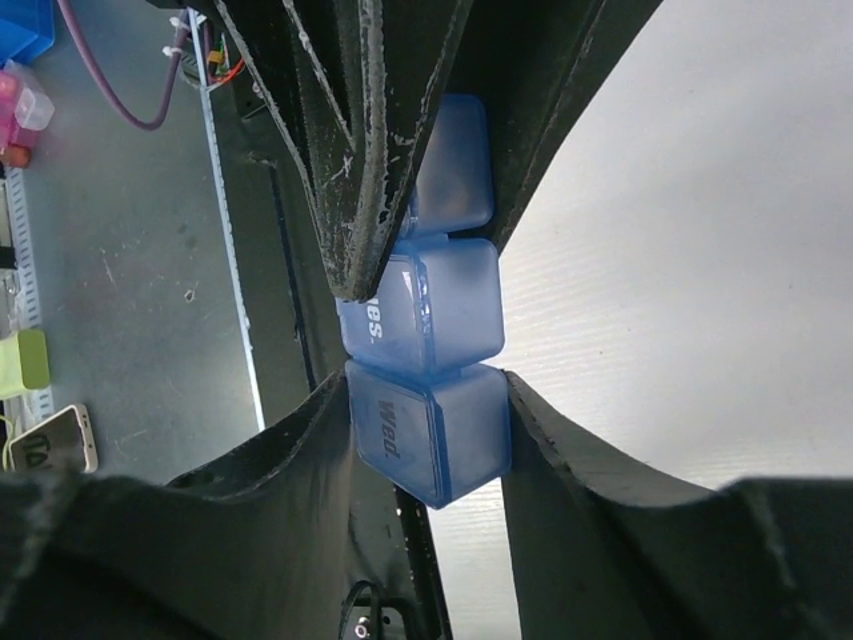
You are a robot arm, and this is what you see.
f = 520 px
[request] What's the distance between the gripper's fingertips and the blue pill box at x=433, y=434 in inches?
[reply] 1.8 inches
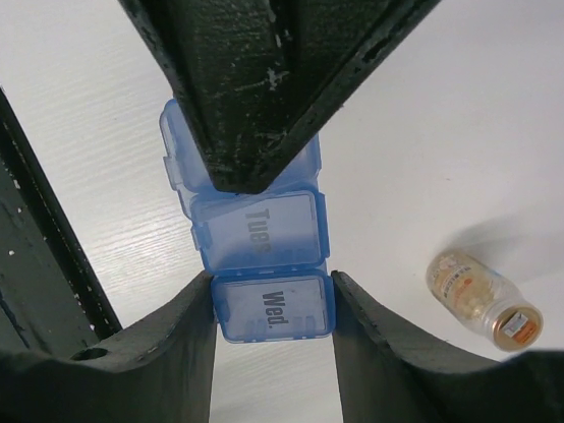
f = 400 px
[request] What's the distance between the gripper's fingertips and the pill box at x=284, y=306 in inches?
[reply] 0.9 inches
